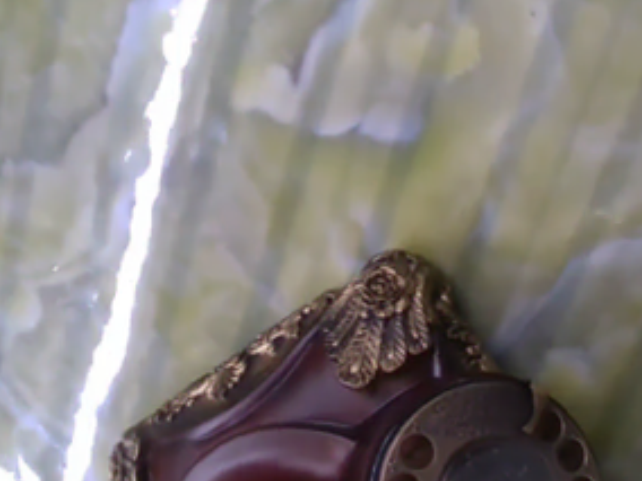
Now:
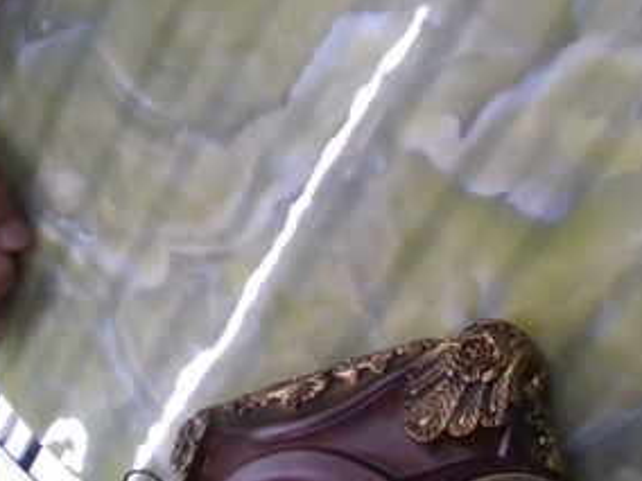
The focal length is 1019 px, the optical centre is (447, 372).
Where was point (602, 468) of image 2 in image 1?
[532, 358]
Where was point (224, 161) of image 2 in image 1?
[62, 180]
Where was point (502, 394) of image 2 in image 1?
[420, 318]
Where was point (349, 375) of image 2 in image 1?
[265, 349]
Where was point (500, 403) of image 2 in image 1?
[420, 327]
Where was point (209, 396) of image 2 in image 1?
[127, 416]
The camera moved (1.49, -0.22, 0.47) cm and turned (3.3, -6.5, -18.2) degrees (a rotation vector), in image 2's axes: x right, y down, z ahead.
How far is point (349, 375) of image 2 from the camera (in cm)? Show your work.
Match in image 1: (265, 349)
Lens distortion: small
With the camera's turn undone = (265, 349) rotated by (-3.3, 6.5, 18.2) degrees = (387, 370)
Shift in x = 387 - 349 = 38 px
Pixels from centre = 387 - 447 = -60 px
Depth = (focal length · move right - pixels from centre · move ahead) / shift = (1019 · 1.49 - (-60) · 0.47) / 38 = (1518.31 - (-28.2)) / 38 = 1546.51 / 38 = 40.7 cm
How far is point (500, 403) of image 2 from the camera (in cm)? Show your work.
Match in image 1: (420, 327)
Lens distortion: small
With the camera's turn undone = (420, 327) rotated by (-3.3, 6.5, 18.2) degrees = (540, 397)
Shift in x = 540 - 500 = 40 px
Pixels from centre = 540 - 447 = 93 px
Depth = (focal length · move right - pixels from centre · move ahead) / shift = (1019 · 1.49 - 93 · 0.47) / 40 = (1518.31 - 43.71) / 40 = 1474.6 / 40 = 36.9 cm
